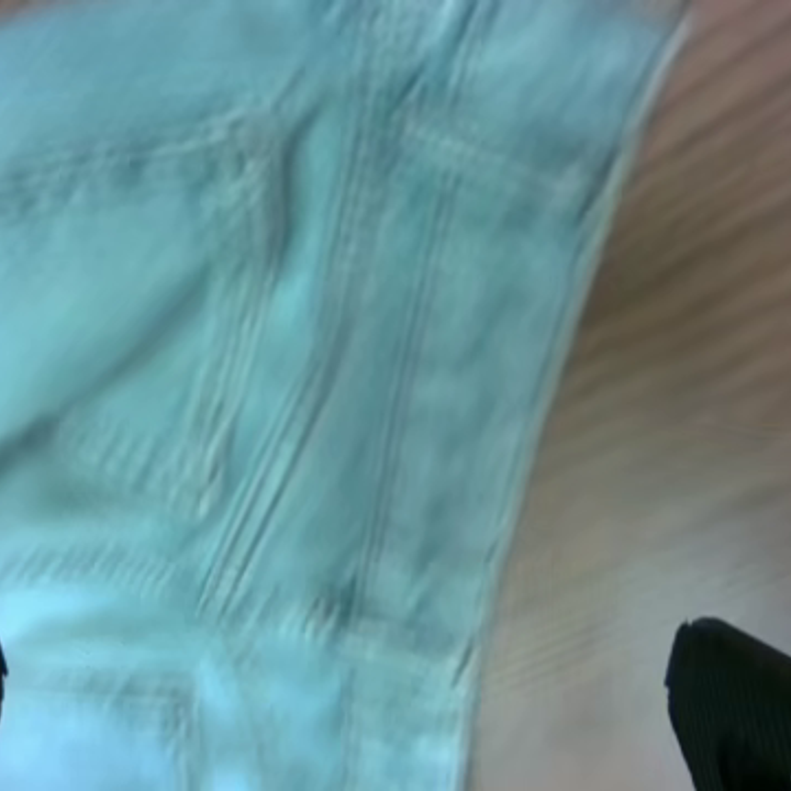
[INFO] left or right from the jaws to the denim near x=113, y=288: Left.
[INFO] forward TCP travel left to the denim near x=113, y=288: 6.2 inches.
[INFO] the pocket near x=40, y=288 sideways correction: 4.0 inches to the left.
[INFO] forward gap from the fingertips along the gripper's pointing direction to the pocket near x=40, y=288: 6.5 inches.
